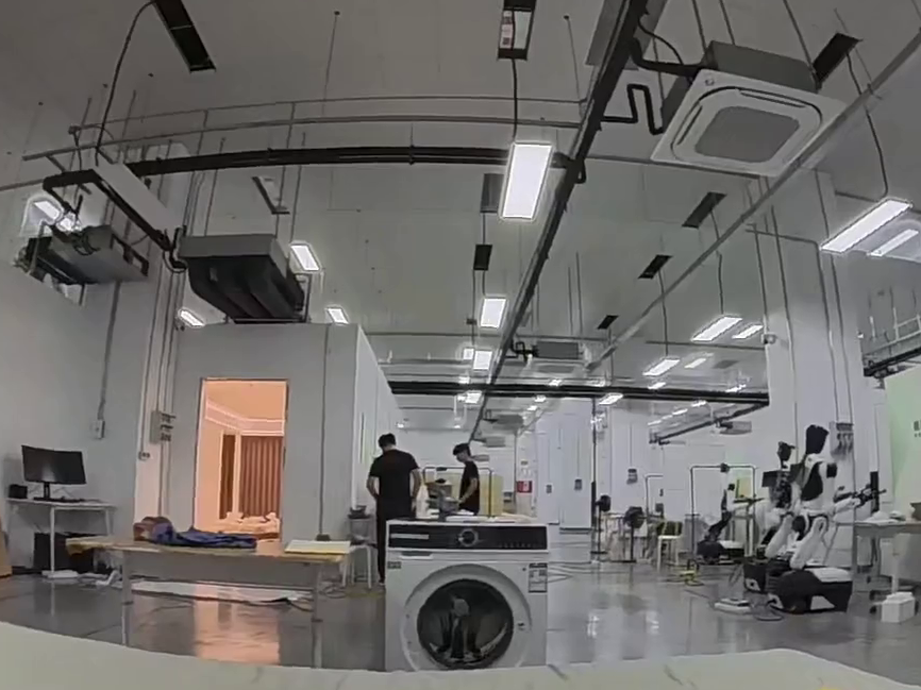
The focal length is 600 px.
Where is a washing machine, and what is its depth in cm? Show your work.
Position in the image: (463, 579)
Endpoints: (385, 592), (546, 592)
Size in the image = 546 - 385 = 161 px
Actual size ≈ 58.3 cm
Depth = focal length * actual size / size in the image = 600 * 58.3 / 161 = 217.3 cm
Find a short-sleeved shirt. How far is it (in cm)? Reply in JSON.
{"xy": [392, 472], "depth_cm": 627.7}
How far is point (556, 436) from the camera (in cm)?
831.7
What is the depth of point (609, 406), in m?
8.51
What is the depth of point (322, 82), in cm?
572.7
